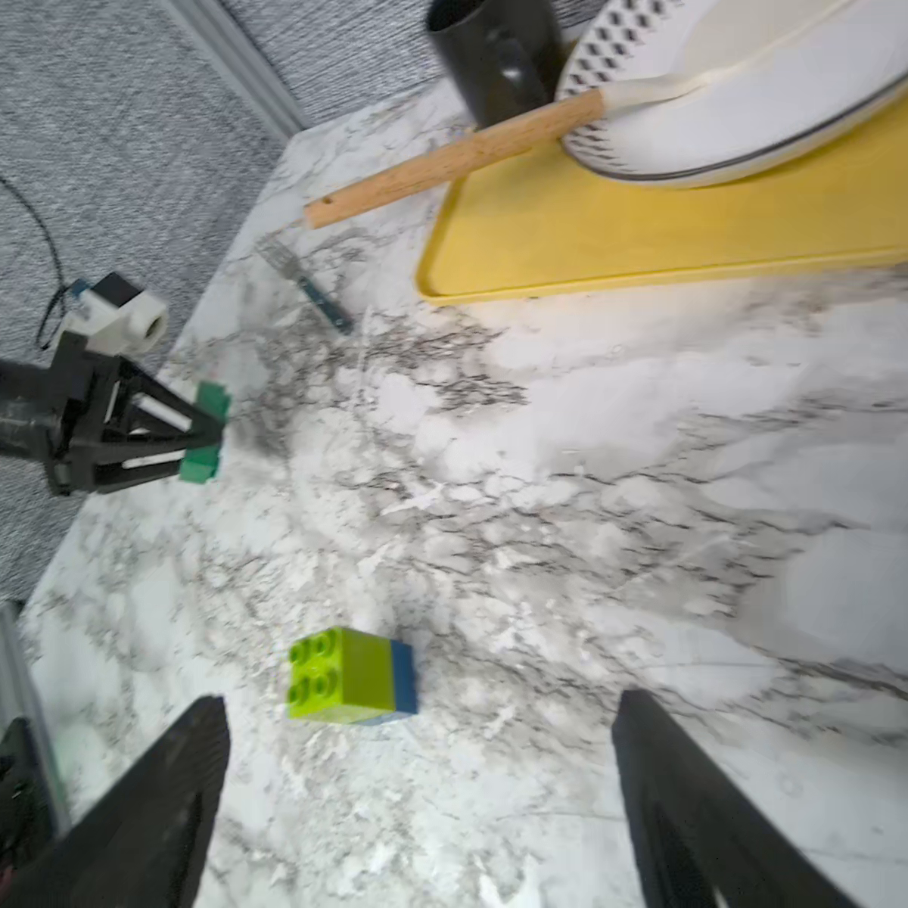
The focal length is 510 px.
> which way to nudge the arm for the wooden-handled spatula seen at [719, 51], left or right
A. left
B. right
B.
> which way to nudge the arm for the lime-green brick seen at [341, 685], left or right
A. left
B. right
A.
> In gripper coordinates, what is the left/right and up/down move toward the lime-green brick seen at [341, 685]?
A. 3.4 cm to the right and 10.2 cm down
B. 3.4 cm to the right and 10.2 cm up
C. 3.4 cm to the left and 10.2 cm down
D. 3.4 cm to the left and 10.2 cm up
C.
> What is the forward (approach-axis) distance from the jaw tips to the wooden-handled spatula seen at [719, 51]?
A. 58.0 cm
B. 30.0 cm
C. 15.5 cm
B.
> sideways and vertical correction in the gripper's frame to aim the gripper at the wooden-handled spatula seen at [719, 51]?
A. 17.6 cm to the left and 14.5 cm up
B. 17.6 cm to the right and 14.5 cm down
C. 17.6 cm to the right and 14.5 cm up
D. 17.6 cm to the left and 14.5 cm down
C.
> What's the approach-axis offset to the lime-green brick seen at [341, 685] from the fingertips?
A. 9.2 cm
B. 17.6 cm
A.
